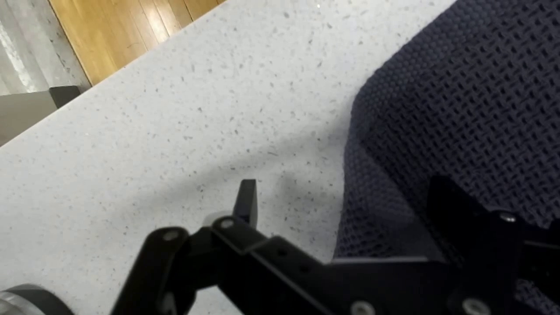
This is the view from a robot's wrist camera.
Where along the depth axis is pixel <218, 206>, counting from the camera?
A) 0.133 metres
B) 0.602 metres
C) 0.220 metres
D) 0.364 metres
C
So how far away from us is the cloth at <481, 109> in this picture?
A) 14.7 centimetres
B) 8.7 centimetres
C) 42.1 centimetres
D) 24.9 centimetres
A
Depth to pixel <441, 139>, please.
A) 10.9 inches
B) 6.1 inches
B
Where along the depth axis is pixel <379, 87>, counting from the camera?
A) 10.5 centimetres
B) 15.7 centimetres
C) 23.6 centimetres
B
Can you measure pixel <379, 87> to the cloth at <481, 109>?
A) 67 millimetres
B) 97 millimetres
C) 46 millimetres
C
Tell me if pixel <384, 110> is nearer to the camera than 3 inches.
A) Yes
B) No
B
